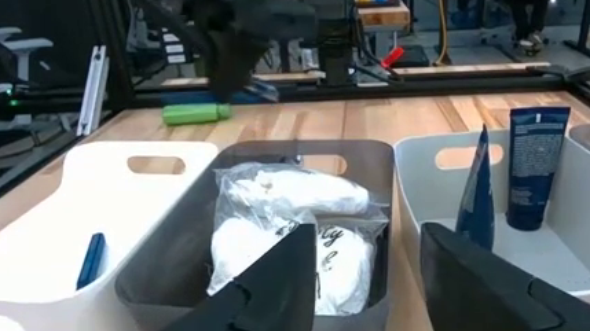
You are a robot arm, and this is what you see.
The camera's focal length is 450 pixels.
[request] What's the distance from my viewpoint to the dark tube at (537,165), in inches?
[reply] about 13.2 in
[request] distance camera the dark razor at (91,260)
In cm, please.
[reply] about 36.9 cm
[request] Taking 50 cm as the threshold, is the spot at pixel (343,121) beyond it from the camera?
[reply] yes
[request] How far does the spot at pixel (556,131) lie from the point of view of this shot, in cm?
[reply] about 32.6 cm
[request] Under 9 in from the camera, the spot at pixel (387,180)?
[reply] no
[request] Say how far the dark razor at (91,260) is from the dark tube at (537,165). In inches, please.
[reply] about 14.2 in
